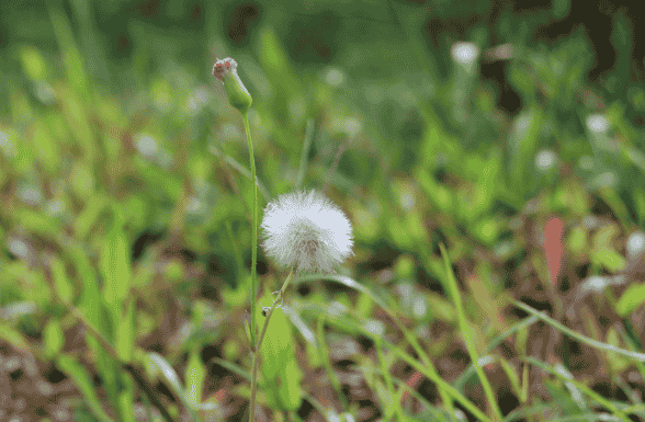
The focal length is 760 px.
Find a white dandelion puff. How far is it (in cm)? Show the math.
Pixel: (306, 232)
Endpoints: (264, 217), (351, 249)
Size in pixels = √((351 − 264)² + (249 − 217)²) = 93 px
Actual size ≈ 2.2 cm
Distance = focal length × actual size ÷ size in pixels = 760 × 2.2 ÷ 93 = 18.0 cm
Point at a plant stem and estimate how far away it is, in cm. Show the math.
Pixel: (252, 262)
Endpoints: (248, 113), (255, 418)
Size in pixels = √((255 − 248)² + (418 − 113)²) = 305 px
Actual size ≈ 7.2 cm
Distance = focal length × actual size ÷ size in pixels = 760 × 7.2 ÷ 305 = 17.9 cm
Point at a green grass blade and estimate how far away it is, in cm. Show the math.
Pixel: (467, 333)
Endpoints: (439, 246), (498, 419)
Size in pixels = √((498 − 439)² + (419 − 246)²) = 183 px
Actual size ≈ 5.2 cm
Distance = focal length × actual size ÷ size in pixels = 760 × 5.2 ÷ 183 = 21.6 cm
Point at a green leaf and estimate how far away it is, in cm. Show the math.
Pixel: (115, 266)
Endpoints: (115, 206), (115, 323)
Size in pixels = 323 − 206 = 117 px
Actual size ≈ 4.0 cm
Distance = focal length × actual size ÷ size in pixels = 760 × 4.0 ÷ 117 = 26.0 cm
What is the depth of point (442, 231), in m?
0.336
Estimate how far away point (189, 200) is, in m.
0.356
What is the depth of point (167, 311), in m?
0.301
